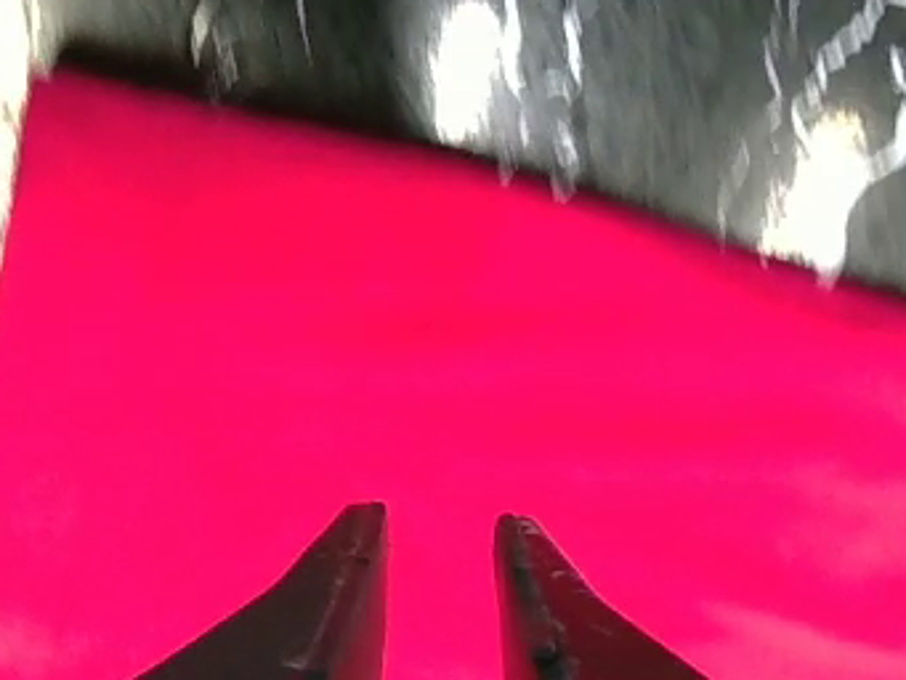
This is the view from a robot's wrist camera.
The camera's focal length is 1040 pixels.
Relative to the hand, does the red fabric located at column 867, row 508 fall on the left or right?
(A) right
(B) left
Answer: (A) right
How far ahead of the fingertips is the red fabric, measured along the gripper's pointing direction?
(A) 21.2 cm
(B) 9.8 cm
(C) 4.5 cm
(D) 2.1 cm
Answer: (C) 4.5 cm
